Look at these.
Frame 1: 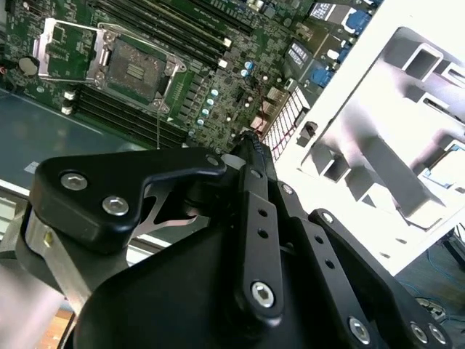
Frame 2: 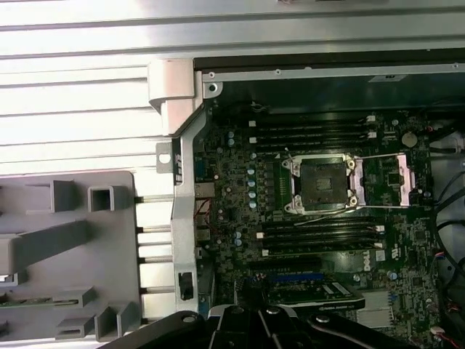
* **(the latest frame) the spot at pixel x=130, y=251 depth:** 37.2 centimetres
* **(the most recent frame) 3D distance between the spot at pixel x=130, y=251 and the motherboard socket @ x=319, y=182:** 25.8 centimetres
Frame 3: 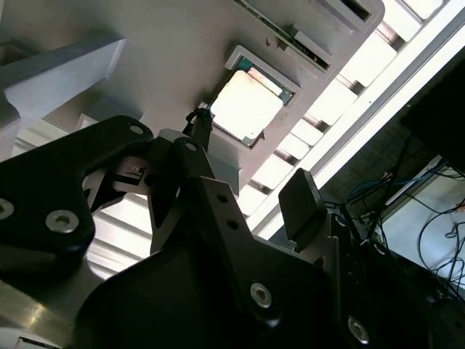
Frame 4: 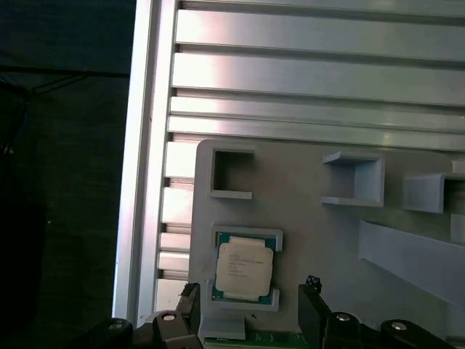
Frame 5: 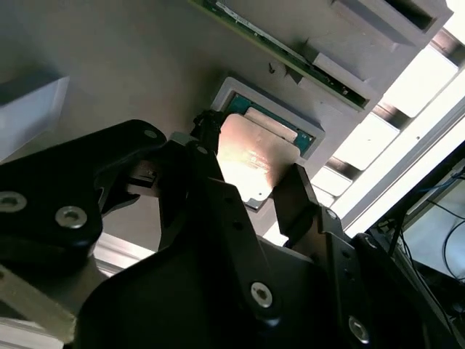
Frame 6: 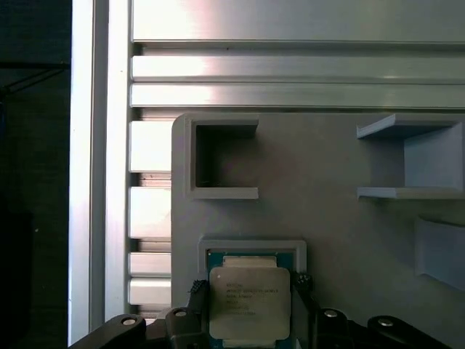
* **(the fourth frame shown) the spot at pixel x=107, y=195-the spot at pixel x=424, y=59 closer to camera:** the spot at pixel x=424, y=59
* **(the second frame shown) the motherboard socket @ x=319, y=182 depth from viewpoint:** 36.2 centimetres
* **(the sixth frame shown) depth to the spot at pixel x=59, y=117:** 102.4 centimetres
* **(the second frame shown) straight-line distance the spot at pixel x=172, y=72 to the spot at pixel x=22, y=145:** 29.0 centimetres
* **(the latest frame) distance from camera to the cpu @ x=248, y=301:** 15.1 centimetres
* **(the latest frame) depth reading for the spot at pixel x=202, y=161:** 14.9 centimetres
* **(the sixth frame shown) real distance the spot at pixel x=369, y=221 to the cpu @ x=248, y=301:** 8.2 centimetres
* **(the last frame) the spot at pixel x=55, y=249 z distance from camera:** 101.3 centimetres
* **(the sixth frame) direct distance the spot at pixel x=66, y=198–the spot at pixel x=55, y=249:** 18.5 centimetres
